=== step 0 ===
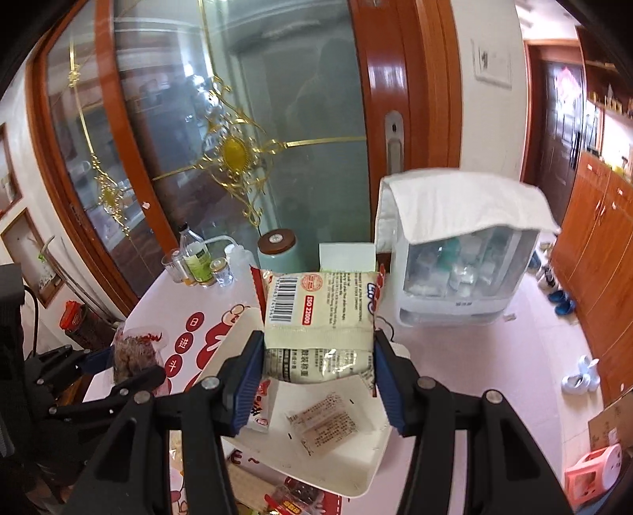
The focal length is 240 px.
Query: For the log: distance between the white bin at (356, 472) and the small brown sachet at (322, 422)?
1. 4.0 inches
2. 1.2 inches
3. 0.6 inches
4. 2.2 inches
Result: 1. 4.0 inches
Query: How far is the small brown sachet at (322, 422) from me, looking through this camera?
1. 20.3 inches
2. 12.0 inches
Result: 2. 12.0 inches
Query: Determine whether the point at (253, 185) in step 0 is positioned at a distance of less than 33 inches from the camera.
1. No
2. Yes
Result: 2. Yes
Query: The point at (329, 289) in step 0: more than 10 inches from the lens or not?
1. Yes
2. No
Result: 2. No
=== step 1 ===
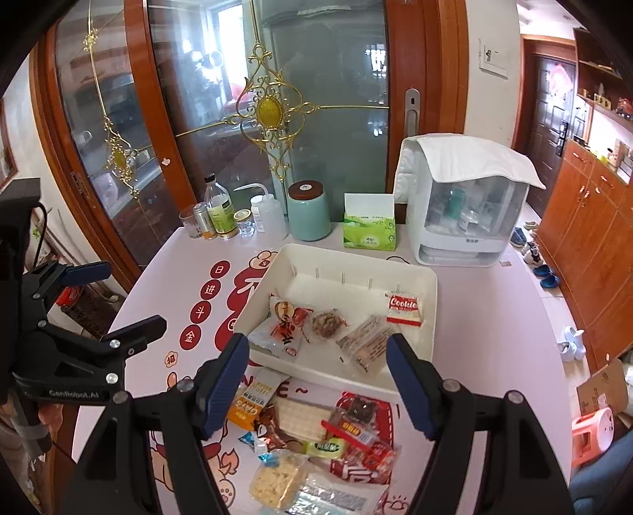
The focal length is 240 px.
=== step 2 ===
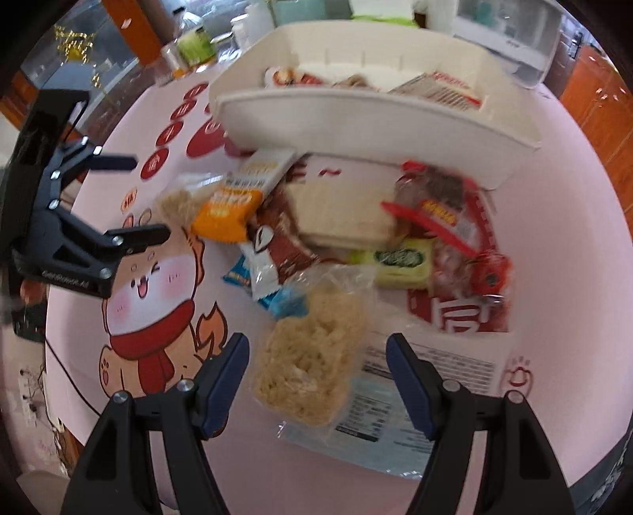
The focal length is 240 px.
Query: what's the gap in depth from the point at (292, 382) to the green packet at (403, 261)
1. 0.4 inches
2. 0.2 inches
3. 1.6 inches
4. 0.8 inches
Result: 3. 1.6 inches
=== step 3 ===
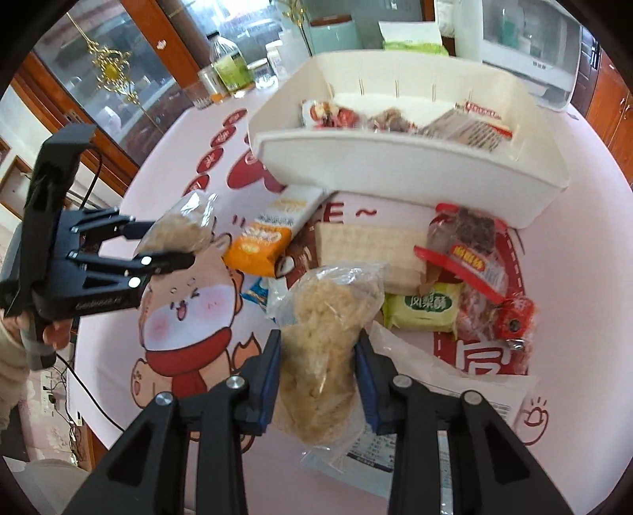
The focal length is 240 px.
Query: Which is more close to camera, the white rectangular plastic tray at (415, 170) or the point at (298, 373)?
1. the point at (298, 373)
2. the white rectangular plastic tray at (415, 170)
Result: 1. the point at (298, 373)
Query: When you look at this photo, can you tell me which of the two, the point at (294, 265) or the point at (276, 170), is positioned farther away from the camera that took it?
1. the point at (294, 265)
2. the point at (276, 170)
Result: 2. the point at (276, 170)
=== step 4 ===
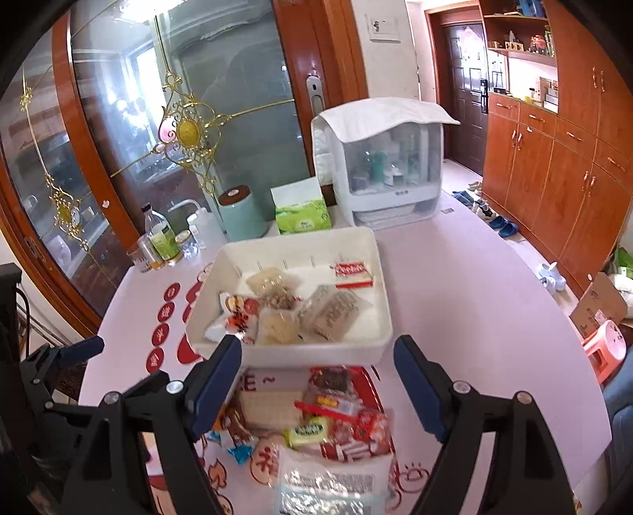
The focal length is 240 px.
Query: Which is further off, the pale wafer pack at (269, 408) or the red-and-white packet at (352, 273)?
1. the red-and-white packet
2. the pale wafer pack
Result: 1. the red-and-white packet
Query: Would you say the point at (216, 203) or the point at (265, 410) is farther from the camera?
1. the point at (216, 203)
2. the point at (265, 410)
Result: 1. the point at (216, 203)
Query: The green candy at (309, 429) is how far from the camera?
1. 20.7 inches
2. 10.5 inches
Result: 2. 10.5 inches
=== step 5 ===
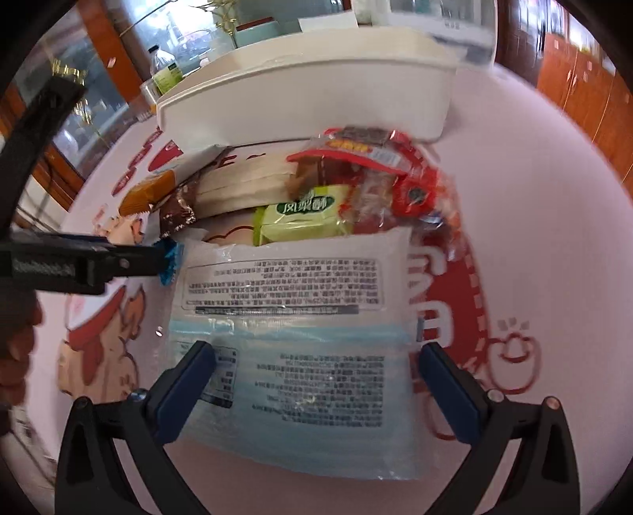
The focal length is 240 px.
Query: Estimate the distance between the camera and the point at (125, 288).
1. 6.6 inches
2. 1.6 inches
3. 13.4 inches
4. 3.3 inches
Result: 1. 6.6 inches
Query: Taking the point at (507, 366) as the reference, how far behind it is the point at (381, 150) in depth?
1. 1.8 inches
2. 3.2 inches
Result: 1. 1.8 inches
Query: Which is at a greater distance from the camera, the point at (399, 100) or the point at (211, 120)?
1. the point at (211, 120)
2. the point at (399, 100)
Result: 1. the point at (211, 120)
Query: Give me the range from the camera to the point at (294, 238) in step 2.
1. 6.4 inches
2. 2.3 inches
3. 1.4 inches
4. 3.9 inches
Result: 1. 6.4 inches
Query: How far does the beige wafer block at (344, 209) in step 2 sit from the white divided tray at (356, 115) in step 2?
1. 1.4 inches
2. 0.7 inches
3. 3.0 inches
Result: 3. 3.0 inches
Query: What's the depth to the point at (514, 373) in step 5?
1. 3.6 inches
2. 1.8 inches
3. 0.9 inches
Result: 1. 3.6 inches
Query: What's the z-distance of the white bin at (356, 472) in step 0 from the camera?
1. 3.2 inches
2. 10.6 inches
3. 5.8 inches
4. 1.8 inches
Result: 2. 10.6 inches
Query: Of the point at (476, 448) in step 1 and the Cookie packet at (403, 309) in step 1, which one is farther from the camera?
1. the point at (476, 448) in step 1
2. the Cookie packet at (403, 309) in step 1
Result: 2. the Cookie packet at (403, 309) in step 1
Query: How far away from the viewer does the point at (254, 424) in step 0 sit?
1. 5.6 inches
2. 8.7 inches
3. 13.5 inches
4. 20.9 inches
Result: 3. 13.5 inches
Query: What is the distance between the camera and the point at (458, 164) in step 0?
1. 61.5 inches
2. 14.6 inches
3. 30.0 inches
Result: 2. 14.6 inches
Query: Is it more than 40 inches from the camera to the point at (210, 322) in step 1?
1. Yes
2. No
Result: 2. No
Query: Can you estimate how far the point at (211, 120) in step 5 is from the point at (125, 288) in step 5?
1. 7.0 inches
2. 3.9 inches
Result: 1. 7.0 inches
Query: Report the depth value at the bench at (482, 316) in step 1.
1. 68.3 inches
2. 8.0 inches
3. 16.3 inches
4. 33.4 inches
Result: 3. 16.3 inches
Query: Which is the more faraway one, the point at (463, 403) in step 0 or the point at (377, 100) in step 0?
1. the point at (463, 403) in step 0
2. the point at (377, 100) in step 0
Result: 2. the point at (377, 100) in step 0
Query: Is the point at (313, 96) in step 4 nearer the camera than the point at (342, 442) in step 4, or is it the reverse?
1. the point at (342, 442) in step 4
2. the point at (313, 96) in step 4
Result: 1. the point at (342, 442) in step 4
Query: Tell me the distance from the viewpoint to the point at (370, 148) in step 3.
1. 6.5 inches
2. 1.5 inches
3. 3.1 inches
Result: 1. 6.5 inches
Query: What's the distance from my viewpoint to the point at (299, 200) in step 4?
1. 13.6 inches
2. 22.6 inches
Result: 2. 22.6 inches
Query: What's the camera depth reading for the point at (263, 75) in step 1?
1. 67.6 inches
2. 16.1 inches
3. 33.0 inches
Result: 2. 16.1 inches
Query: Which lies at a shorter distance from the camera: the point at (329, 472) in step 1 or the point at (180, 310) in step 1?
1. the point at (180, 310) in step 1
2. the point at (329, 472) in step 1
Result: 2. the point at (329, 472) in step 1
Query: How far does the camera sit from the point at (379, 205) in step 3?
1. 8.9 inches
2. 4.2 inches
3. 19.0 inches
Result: 1. 8.9 inches
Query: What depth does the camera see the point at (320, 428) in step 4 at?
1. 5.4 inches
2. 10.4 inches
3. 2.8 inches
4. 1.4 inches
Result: 2. 10.4 inches
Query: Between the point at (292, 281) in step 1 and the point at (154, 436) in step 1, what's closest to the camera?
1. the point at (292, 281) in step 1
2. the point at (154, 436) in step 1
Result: 2. the point at (154, 436) in step 1
